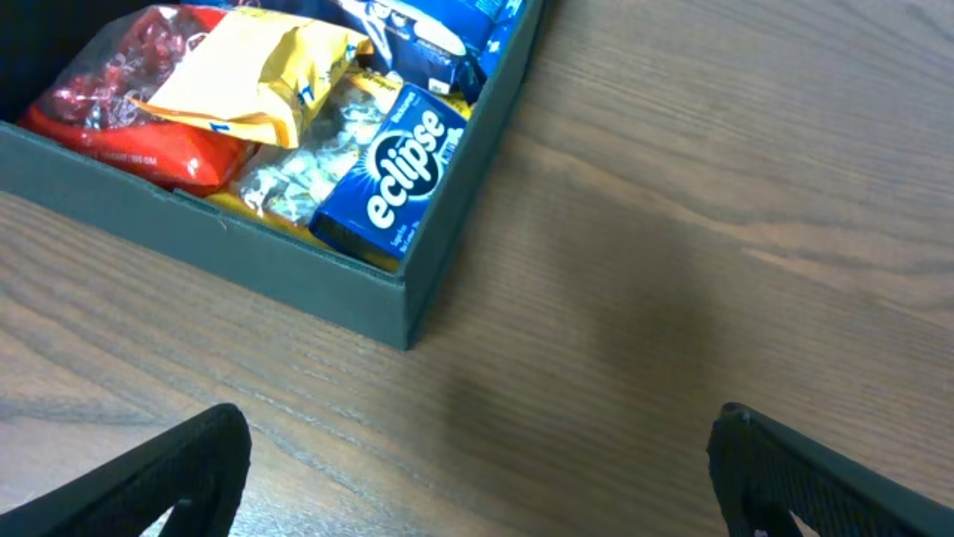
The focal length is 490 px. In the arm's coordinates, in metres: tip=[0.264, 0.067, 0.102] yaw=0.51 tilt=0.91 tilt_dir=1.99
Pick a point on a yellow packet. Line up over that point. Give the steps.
Yellow packet: pixel (246, 88)
Where the gripper would land: (441, 479)
Offset right in the image ≈ -0.079 m
Offset up in the image ≈ 0.125 m
Image right, in the arm's axes = (cos(yaw), sin(yaw)) = (cos(0.51), sin(0.51)) = (0.873, 0.488)
Image up, in the arm's axes = (-sin(yaw), cos(yaw)) = (-0.488, 0.873)
Move = offset right × image right + offset up × image up = -0.079 × (0.873, 0.488) + 0.125 × (-0.488, 0.873) = (-0.130, 0.071) m
Goal = tip + move = (0.264, 0.067) + (-0.130, 0.071) = (0.134, 0.138) m
Distance to move = √((-0.130)² + 0.071²) = 0.148 m
Lined up already (within 0.02 m)? 0.148 ≥ 0.02, so no
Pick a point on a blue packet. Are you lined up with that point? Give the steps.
Blue packet: pixel (365, 221)
Where the gripper would land: (441, 479)
Offset right in the image ≈ -0.033 m
Offset up in the image ≈ 0.078 m
Image right, in the arm's axes = (cos(yaw), sin(yaw)) = (cos(0.51), sin(0.51)) = (0.873, 0.488)
Image up, in the arm's axes = (-sin(yaw), cos(yaw)) = (-0.488, 0.873)
Move = offset right × image right + offset up × image up = -0.033 × (0.873, 0.488) + 0.078 × (-0.488, 0.873) = (-0.067, 0.052) m
Goal = tip + move = (0.264, 0.067) + (-0.067, 0.052) = (0.197, 0.119) m
Distance to move = √((-0.067)² + 0.052²) = 0.085 m
Lined up (within 0.02 m)? 0.085 ≥ 0.02, so no
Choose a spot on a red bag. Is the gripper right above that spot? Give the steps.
Red bag: pixel (187, 157)
Where the gripper would land: (441, 479)
Offset right in the image ≈ -0.105 m
Offset up in the image ≈ 0.109 m
Image right, in the arm's axes = (cos(yaw), sin(yaw)) = (cos(0.51), sin(0.51)) = (0.873, 0.488)
Image up, in the arm's axes = (-sin(yaw), cos(yaw)) = (-0.488, 0.873)
Move = offset right × image right + offset up × image up = -0.105 × (0.873, 0.488) + 0.109 × (-0.488, 0.873) = (-0.145, 0.044) m
Goal = tip + move = (0.264, 0.067) + (-0.145, 0.044) = (0.119, 0.111) m
Distance to move = √((-0.145)² + 0.044²) = 0.152 m
Lined up (within 0.02 m)? 0.152 ≥ 0.02, so no
